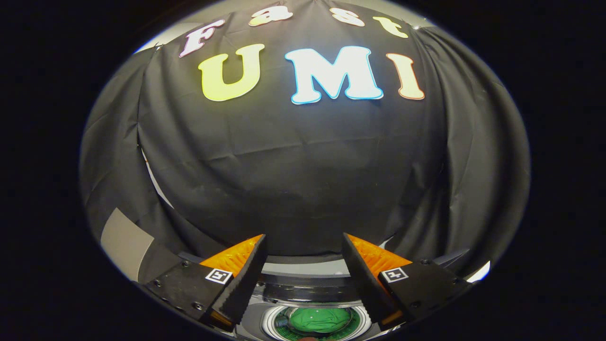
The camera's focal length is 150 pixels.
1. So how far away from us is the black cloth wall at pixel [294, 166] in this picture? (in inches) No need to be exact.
I'd say 25 inches.
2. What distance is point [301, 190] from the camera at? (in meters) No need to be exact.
Maybe 0.68 meters.
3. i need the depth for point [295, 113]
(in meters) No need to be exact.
It's roughly 0.55 meters from the lens.
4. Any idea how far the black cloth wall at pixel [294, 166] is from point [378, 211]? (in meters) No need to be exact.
About 0.53 meters.
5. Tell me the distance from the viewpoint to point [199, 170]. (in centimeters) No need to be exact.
It's 64 centimeters away.
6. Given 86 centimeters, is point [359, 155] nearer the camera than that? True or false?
true
